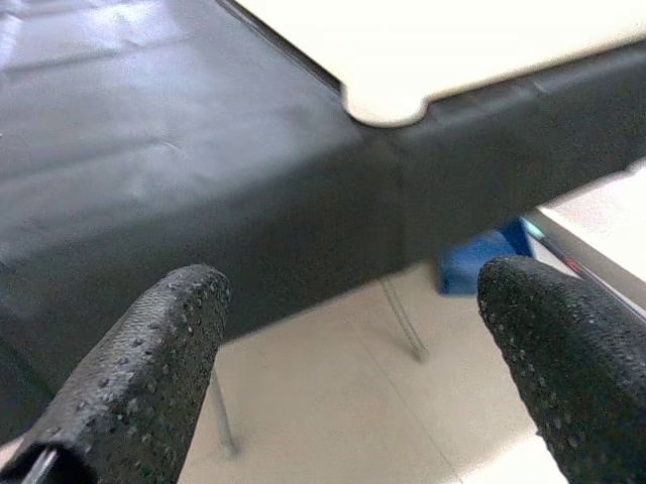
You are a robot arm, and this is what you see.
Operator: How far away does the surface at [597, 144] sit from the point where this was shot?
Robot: About 37.6 centimetres.
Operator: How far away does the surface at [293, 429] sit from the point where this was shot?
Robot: About 84.2 centimetres.
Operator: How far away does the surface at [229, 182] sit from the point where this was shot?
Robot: About 25.4 centimetres.
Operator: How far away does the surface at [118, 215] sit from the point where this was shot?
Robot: About 23.5 centimetres.
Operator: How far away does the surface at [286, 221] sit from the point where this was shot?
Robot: About 26.8 centimetres.
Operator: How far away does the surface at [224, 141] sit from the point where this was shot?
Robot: About 28.1 centimetres.
